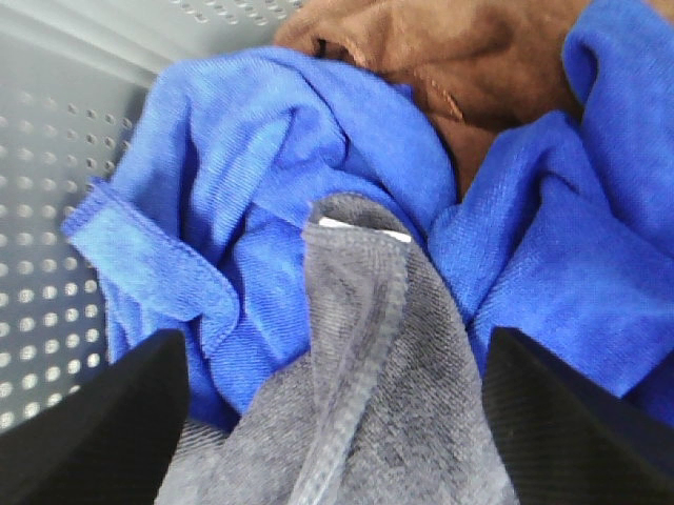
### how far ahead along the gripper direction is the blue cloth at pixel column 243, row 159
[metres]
Approximately 0.100 metres.

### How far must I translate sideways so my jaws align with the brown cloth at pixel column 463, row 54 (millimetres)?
Roughly 55 millimetres to the right for the brown cloth at pixel column 463, row 54.

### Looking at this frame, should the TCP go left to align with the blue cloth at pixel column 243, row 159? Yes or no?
Yes

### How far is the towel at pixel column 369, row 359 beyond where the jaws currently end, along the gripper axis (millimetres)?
Roughly 10 millimetres.

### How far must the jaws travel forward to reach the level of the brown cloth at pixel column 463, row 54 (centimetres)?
Around 12.6 centimetres to go.

